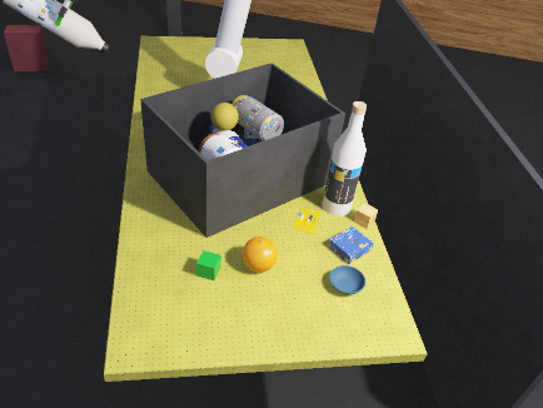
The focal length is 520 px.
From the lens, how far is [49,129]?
2.557m

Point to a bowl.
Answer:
[348, 279]

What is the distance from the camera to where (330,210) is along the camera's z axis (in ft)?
4.400

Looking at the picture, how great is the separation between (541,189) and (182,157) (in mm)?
794

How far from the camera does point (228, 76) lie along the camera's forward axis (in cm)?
139.3

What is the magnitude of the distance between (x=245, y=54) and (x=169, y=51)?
0.281 meters

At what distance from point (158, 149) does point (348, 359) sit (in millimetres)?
672

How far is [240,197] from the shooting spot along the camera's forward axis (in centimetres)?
123.6

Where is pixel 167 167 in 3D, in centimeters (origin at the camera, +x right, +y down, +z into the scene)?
(-25.7, -9.1, 128.8)

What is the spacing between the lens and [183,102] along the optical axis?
134.7cm

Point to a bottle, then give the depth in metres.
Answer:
[345,165], 1.242 metres

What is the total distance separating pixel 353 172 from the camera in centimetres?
125.5

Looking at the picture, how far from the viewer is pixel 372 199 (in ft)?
7.227

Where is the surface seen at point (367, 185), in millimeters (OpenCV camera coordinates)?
(410, -77, 2262)

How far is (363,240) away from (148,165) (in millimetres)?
596

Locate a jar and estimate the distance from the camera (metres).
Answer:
(258, 118), 1.318 metres

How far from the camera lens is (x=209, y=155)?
1237 mm
